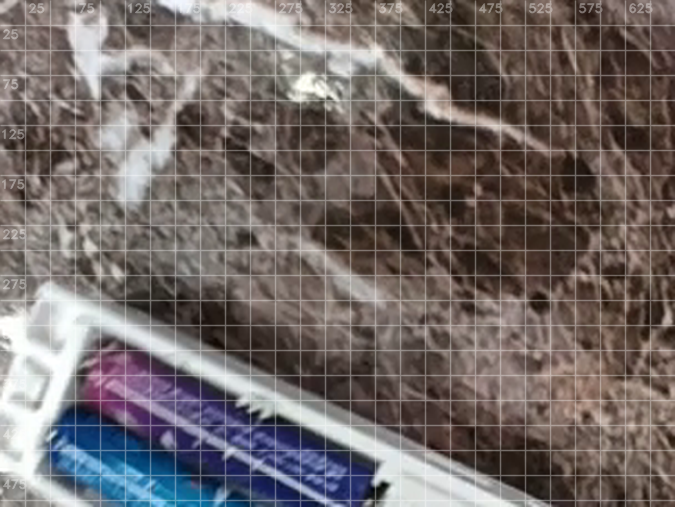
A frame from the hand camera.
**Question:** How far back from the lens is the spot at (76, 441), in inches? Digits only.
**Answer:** 3.8

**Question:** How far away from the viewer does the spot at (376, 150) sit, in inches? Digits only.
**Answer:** 4.8

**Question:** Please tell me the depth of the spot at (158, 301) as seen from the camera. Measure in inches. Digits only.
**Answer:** 5.0

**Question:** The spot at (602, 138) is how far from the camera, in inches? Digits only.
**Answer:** 4.5

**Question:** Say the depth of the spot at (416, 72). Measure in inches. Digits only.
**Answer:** 4.9

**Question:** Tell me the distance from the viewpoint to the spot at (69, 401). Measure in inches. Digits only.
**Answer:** 4.0

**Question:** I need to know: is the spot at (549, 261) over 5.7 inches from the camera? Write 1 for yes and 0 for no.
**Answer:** 0

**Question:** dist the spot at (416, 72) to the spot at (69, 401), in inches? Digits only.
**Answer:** 3.0

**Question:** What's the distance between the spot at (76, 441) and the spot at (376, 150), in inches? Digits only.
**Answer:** 2.5

